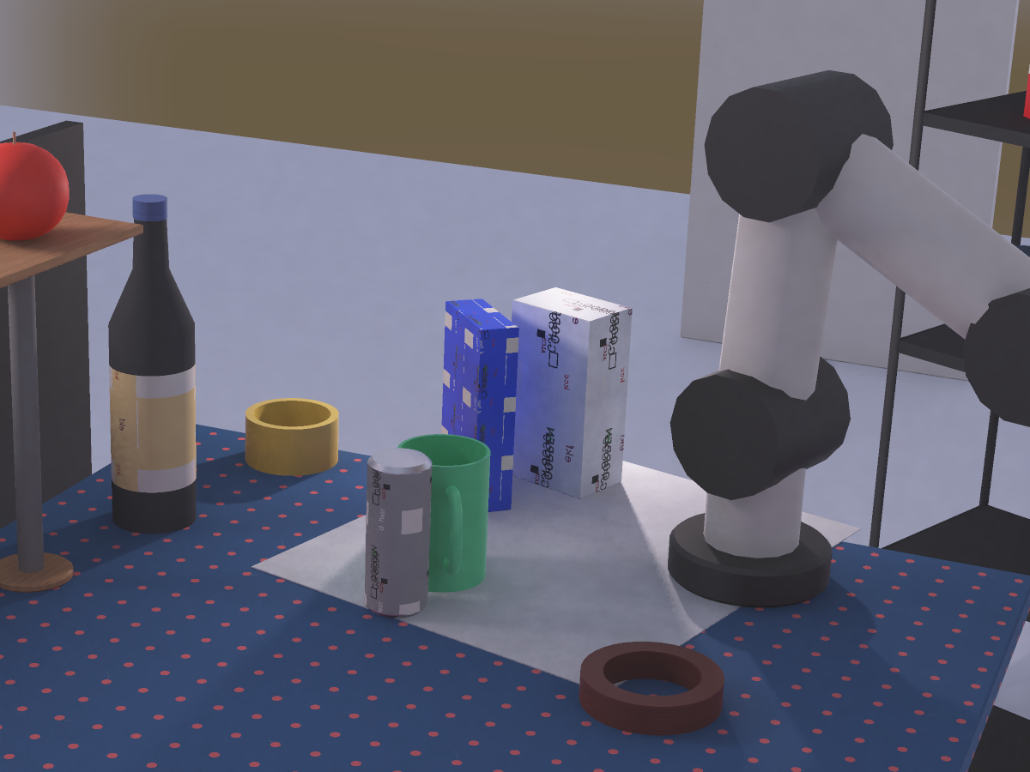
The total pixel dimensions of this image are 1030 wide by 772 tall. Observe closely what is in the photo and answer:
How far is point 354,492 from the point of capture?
2016mm

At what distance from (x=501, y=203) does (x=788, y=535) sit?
4.531m

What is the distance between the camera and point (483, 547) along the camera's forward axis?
1.820 meters

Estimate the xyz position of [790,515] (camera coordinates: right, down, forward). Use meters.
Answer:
(0.237, 0.111, 1.816)

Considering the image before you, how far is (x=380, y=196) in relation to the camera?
6.322 m

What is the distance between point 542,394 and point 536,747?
20.97 inches

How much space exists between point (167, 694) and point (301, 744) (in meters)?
0.129

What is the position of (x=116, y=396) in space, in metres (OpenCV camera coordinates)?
(-0.353, 0.010, 1.872)

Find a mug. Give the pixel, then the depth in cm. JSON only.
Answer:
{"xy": [456, 509], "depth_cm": 175.0}

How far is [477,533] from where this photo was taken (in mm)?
1804

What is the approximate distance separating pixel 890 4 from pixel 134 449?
3.174 metres

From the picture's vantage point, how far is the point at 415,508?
1.721 meters

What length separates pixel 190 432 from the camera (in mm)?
1897

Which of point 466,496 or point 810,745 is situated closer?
point 810,745

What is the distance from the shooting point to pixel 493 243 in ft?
19.228

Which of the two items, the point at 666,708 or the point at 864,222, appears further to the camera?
the point at 864,222

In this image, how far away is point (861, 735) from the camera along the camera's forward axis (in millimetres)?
1594
